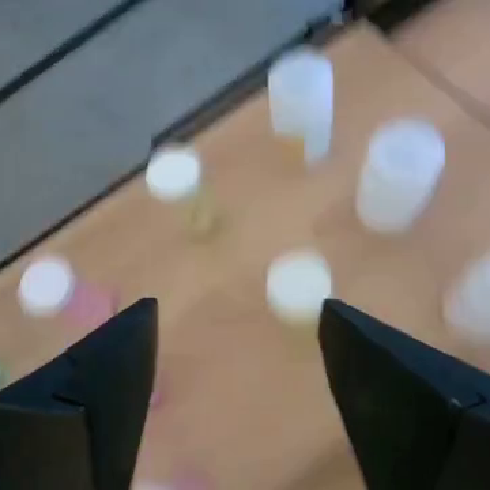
<question>Suppose the robot picks up the bottle at (402, 170), then the white cap at (48, 281). Which way does its hand move between the picks, right or left?</question>
<answer>left</answer>
<question>If the photo were cut along a vertical line running between the white cap at (48, 281) and the bottle at (402, 170), which piece would hold the white cap at (48, 281), the right or left one?</question>
<answer>left</answer>
